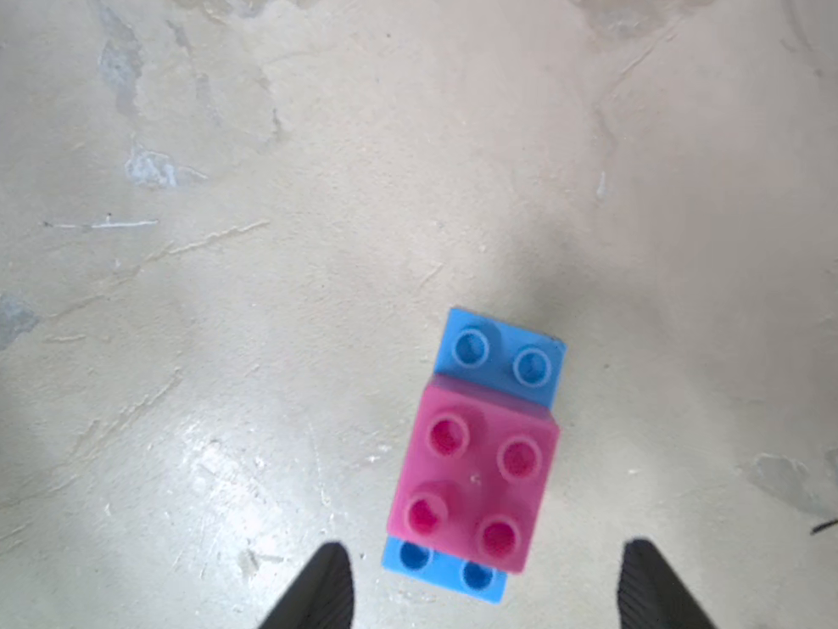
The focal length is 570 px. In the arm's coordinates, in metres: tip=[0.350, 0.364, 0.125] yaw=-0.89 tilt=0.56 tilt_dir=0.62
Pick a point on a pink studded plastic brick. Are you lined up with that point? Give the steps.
Pink studded plastic brick: pixel (469, 497)
Going straight down, the gripper lands at: (483, 517)
Error right in the picture ≈ -0.003 m
Error up in the picture ≈ 0.005 m
Picture right, in the arm's axes = (cos(yaw), sin(yaw)) = (cos(-0.89), sin(-0.89)) = (0.629, -0.777)
Picture up, in the arm's axes = (-sin(yaw), cos(yaw)) = (0.777, 0.629)
Move = error right × picture right + error up × picture up = -0.003 × (0.629, -0.777) + 0.005 × (0.777, 0.629) = (0.002, 0.005) m
Goal = tip + move = (0.350, 0.364) + (0.002, 0.005) = (0.352, 0.369) m
Distance to move = √(0.002² + 0.005²) = 0.005 m
Lined up (within 0.02 m)? 0.005 < 0.02, so yes
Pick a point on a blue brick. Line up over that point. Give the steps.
Blue brick: pixel (497, 355)
Going straight down, the gripper lands at: (483, 517)
Error right in the picture ≈ 0.004 m
Error up in the picture ≈ 0.032 m
Picture right, in the arm's axes = (cos(yaw), sin(yaw)) = (cos(-0.89), sin(-0.89)) = (0.629, -0.777)
Picture up, in the arm's axes = (-sin(yaw), cos(yaw)) = (0.777, 0.629)
Move = error right × picture right + error up × picture up = 0.004 × (0.629, -0.777) + 0.032 × (0.777, 0.629) = (0.027, 0.017) m
Goal = tip + move = (0.350, 0.364) + (0.027, 0.017) = (0.377, 0.381) m
Distance to move = √(0.027² + 0.017²) = 0.032 m
Lined up to begin with (within 0.02 m)? 0.032 ≥ 0.02, so no
